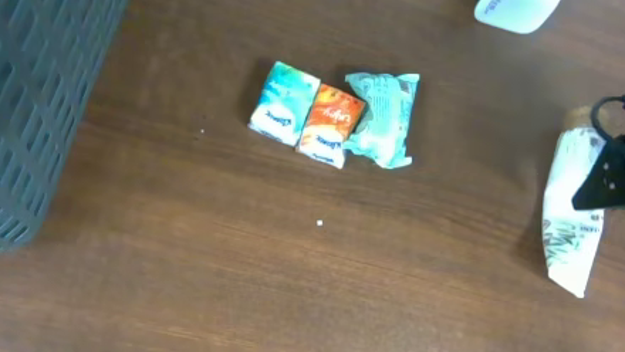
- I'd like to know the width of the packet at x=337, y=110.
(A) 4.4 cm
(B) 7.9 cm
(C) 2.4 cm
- (A) 4.4 cm
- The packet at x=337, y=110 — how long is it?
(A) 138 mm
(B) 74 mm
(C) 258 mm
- (B) 74 mm
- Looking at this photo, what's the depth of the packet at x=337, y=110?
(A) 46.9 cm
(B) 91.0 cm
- (A) 46.9 cm
